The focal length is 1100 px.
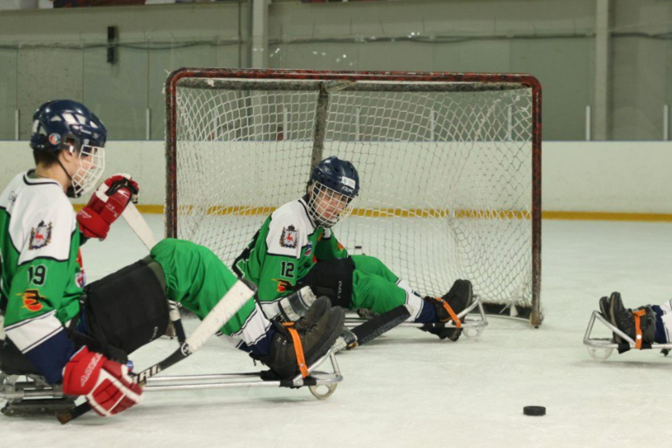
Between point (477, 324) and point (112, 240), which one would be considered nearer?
point (477, 324)

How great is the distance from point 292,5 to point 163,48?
2166 millimetres

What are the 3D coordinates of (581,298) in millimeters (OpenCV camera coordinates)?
(1168, 355, 5195)

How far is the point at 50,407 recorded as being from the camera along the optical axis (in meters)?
2.78

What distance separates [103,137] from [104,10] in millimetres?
11426

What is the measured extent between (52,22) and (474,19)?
5361 millimetres

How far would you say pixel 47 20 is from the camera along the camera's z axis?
13.9 metres

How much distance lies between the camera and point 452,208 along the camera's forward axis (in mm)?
5361

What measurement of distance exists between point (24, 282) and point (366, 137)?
6.17 m

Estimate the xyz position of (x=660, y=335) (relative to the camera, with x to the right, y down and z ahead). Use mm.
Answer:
(1045, 360, 3518)

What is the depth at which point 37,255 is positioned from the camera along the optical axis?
2529mm

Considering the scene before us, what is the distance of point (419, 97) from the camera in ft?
33.2

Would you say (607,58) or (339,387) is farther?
(607,58)

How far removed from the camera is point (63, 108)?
8.71 ft

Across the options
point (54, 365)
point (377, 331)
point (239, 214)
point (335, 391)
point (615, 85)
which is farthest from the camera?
point (615, 85)

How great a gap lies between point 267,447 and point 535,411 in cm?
76

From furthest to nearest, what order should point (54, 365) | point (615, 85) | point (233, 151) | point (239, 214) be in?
1. point (615, 85)
2. point (233, 151)
3. point (239, 214)
4. point (54, 365)

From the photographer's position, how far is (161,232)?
333 inches

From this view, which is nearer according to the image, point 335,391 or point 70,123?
point 70,123

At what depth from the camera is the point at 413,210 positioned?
337 inches

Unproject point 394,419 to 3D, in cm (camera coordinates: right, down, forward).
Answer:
(15, 50, 283)

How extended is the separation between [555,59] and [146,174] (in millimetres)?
4232

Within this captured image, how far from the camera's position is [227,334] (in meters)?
2.90
